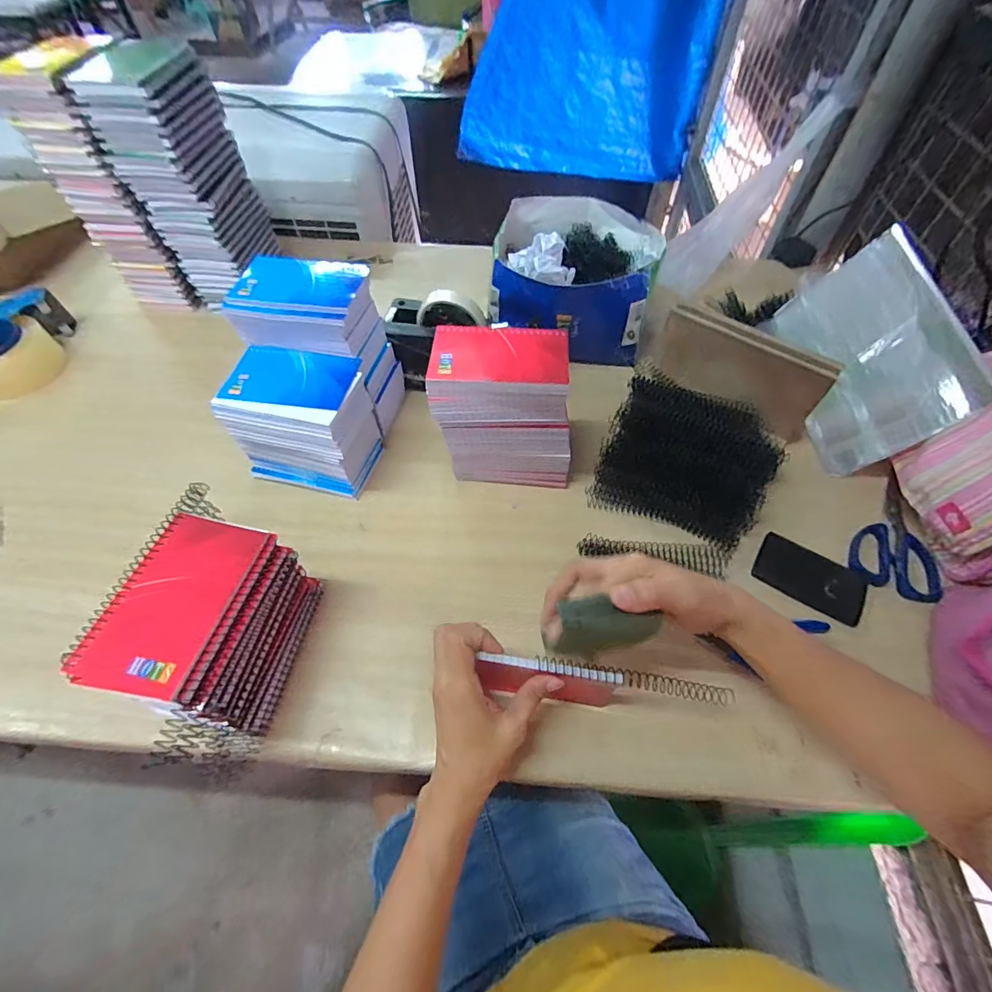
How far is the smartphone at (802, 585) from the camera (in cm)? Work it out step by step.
Edges: (757, 554), (865, 604)
True span across the line of sight ≈ 12.6 cm
Apparent span = sqrt((865 - 757)^2 + (604 - 554)^2) = 119 px
Focal length ≈ 460 px
Depth = focal length * true span / apparent span = 460 * 12.6 / 119 = 48.7 cm
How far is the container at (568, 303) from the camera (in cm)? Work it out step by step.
Edges: (493, 244), (665, 244)
True span across the line of sight ≈ 25.0 cm
Apparent span = 665 - 493 = 172 px
Depth = focal length * true span / apparent span = 460 * 25.0 / 172 = 66.9 cm
